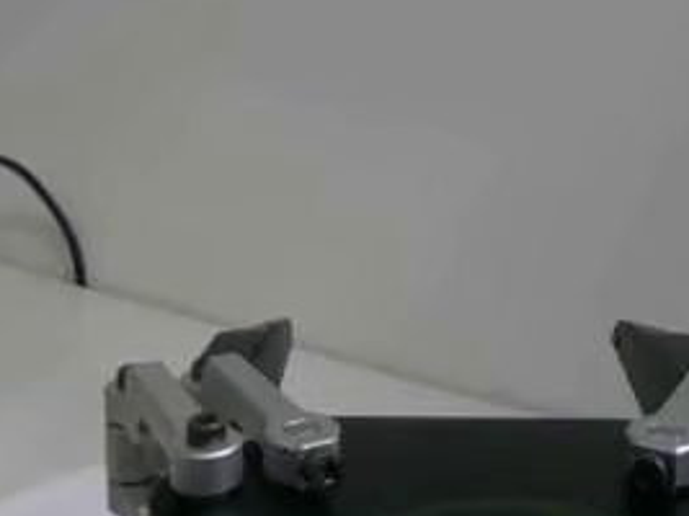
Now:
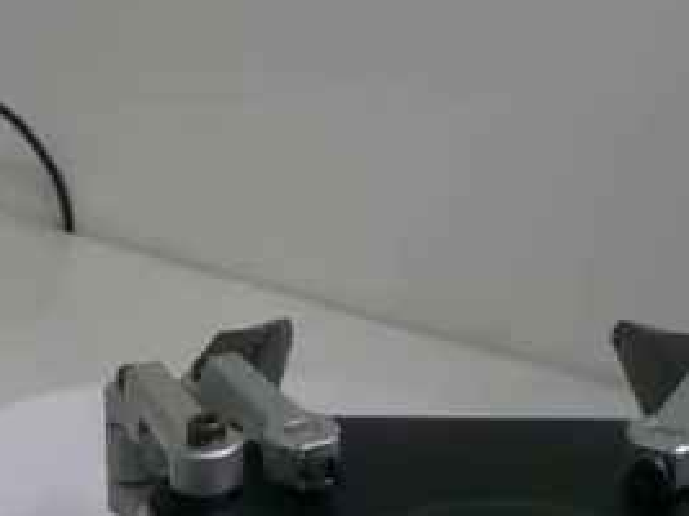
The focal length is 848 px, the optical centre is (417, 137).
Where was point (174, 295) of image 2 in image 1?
[184, 352]
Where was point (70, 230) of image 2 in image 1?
[82, 284]
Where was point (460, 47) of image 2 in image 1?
[467, 100]
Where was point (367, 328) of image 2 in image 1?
[378, 382]
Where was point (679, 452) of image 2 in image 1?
on the gripper
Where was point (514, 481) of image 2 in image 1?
on the gripper
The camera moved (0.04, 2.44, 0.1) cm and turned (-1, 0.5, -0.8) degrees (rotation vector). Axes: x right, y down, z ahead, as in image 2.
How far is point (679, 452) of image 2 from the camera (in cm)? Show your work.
Same point in image 1: it moves with the camera, so can't triangulate
Estimated depth ≈ 14.3 cm
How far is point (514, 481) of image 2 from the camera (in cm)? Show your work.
Same point in image 1: it moves with the camera, so can't triangulate
Estimated depth ≈ 14.4 cm
